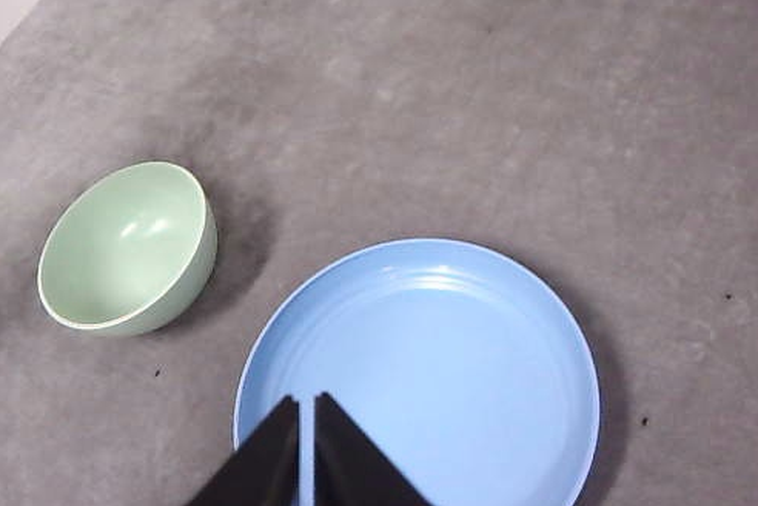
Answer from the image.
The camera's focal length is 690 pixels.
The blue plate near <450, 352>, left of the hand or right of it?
Right.

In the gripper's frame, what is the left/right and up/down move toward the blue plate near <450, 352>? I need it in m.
0.08 metres to the right; 0.13 metres down.

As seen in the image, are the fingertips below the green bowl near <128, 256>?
Yes.

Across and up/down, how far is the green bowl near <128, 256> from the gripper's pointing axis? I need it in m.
0.14 metres to the left; 0.13 metres down.

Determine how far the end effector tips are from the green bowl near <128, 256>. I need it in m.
0.45 metres.

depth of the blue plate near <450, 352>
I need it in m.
0.40 metres.

